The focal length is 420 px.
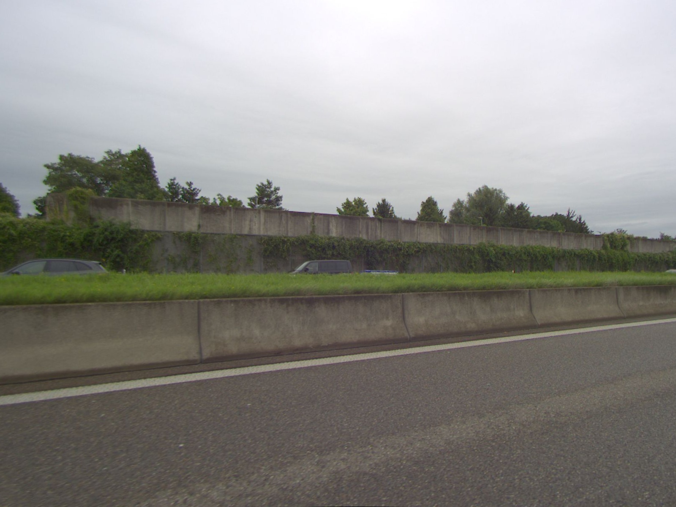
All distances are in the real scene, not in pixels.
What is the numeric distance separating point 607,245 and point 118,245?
209 ft

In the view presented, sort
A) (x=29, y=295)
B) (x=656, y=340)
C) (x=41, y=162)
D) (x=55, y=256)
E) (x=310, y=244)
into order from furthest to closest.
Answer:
(x=41, y=162) → (x=310, y=244) → (x=55, y=256) → (x=656, y=340) → (x=29, y=295)

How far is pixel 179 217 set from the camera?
3357 cm

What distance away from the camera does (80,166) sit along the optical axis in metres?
42.8

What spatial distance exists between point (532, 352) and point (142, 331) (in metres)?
5.63

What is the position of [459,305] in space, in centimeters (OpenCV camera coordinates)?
(242, 99, 815)

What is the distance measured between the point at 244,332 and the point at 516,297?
19.6 feet

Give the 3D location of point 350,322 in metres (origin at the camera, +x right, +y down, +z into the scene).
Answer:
(0.22, 1.10, 6.96)

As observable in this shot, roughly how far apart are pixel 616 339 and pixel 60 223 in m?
32.6

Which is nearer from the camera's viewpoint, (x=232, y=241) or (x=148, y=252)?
(x=148, y=252)

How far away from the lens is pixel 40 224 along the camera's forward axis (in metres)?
28.9

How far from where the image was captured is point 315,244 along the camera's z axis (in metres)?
38.0

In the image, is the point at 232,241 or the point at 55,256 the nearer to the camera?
the point at 55,256

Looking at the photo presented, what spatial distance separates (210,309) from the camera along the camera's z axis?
5.93 meters

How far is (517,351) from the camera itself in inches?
253

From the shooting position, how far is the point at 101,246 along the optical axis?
99.9 ft

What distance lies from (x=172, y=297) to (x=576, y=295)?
9.19 meters

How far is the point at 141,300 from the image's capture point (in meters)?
5.58

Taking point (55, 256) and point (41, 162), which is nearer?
point (55, 256)

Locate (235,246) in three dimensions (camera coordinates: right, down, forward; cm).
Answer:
(-854, -52, 3532)

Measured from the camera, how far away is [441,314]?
7.89 m

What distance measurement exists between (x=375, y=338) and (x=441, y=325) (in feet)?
4.98

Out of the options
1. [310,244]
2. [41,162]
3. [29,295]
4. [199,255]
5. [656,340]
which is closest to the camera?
[29,295]
